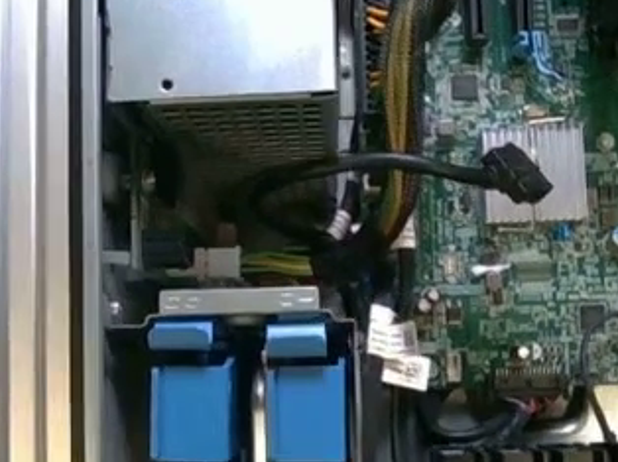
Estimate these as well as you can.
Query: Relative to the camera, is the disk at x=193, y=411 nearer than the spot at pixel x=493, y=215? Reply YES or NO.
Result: YES
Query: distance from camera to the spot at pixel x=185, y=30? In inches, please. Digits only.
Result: 8.6
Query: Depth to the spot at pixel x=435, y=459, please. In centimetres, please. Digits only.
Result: 27.4
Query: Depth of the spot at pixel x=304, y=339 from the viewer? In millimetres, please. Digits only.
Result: 205
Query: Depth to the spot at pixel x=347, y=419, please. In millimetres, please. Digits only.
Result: 211
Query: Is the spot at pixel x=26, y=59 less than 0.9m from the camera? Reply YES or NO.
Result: YES
